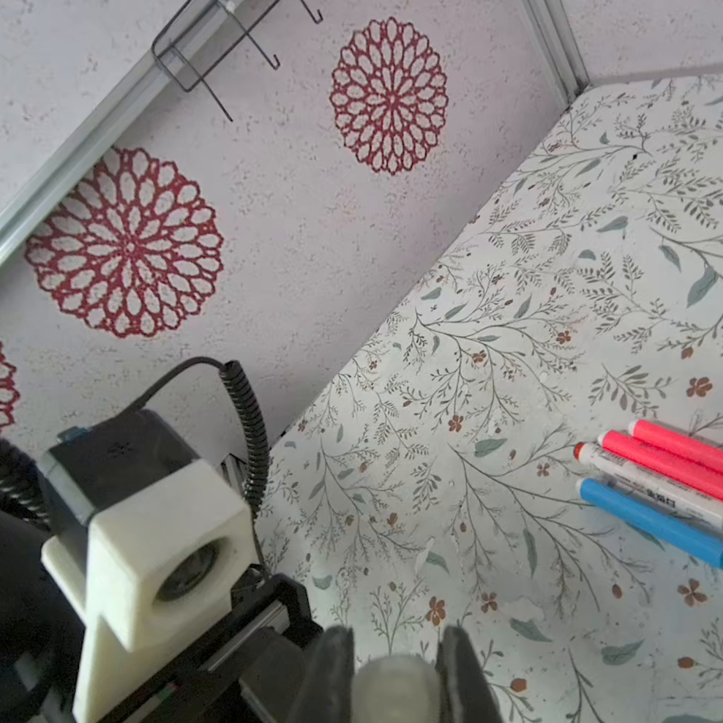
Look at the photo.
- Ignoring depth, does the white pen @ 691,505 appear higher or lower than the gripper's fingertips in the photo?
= higher
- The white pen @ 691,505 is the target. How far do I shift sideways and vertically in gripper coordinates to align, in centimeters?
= 18.3 right; 11.3 down
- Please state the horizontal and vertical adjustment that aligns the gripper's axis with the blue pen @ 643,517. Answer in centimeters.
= 16.1 right; 13.0 down
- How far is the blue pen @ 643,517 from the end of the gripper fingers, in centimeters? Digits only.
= 27.3
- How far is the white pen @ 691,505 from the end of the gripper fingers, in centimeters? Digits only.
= 27.5
